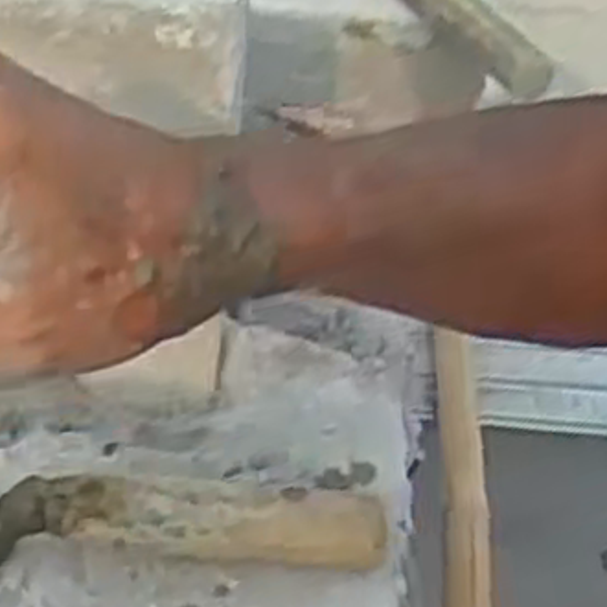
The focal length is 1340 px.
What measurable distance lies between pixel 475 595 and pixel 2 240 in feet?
4.950

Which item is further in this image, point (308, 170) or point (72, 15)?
point (72, 15)

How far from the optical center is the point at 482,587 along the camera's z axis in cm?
174.4

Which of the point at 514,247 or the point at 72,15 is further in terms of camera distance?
the point at 72,15

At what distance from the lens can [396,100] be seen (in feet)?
3.008

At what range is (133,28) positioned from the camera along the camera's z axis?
1.620 feet

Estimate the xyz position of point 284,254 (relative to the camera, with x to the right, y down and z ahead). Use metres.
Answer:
(-0.005, -0.012, 0.346)

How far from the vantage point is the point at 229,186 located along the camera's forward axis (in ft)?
1.100

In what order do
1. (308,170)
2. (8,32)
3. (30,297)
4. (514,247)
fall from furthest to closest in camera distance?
(8,32)
(514,247)
(308,170)
(30,297)

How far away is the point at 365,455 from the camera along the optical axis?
593 millimetres

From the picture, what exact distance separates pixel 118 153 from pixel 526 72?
530 mm

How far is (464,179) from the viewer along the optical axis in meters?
0.366

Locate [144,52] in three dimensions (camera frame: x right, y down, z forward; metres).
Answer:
(-0.059, -0.093, 0.498)

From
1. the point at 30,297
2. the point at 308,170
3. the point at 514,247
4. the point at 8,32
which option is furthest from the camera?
the point at 8,32

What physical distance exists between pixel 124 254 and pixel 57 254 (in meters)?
0.017

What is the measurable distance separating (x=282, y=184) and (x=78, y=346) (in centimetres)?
7.0

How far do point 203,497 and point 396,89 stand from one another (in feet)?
1.515

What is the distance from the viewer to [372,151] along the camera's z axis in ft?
1.211

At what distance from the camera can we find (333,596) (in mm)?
537

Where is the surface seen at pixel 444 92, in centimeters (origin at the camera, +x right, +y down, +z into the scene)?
(9.2, -13.8, 90.0)

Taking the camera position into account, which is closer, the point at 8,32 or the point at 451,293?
the point at 451,293

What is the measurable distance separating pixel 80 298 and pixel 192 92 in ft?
0.720

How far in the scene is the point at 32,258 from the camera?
30.1cm
